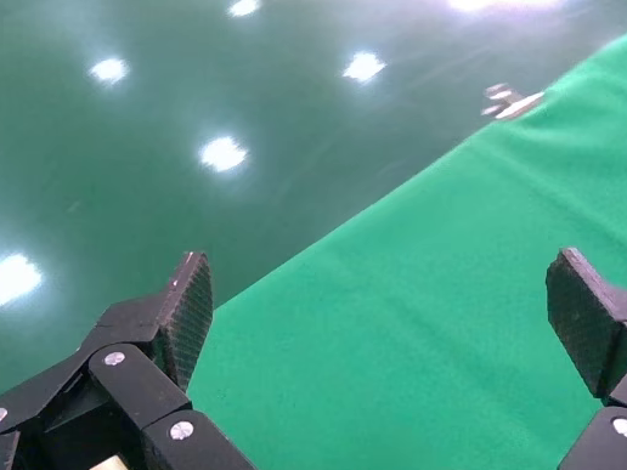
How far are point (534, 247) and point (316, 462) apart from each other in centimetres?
32.4

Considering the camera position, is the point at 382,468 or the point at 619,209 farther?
the point at 619,209

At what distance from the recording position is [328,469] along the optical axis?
44.0cm

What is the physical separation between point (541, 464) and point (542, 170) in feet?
1.15

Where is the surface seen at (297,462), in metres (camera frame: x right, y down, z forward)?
(-0.013, 0.192, 0.444)

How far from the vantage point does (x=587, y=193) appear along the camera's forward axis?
24.08 inches

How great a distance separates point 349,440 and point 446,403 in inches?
3.72

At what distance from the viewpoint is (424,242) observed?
1.882 ft

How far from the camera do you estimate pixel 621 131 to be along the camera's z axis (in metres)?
0.67

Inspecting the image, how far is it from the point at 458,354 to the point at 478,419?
6.3 centimetres

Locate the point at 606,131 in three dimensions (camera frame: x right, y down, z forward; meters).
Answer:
(0.387, -0.136, 0.672)

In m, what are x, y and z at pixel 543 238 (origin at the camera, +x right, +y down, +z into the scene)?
(0.258, 0.004, 0.575)

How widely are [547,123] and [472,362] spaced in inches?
14.37

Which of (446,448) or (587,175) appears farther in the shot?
(587,175)

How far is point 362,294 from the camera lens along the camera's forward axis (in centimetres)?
53.7

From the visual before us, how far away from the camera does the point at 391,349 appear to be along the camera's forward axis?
19.80 inches

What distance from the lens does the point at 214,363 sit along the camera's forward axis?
496 mm

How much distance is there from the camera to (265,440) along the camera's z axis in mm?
455

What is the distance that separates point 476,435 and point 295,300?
21.1cm

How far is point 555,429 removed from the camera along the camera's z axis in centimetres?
45.7
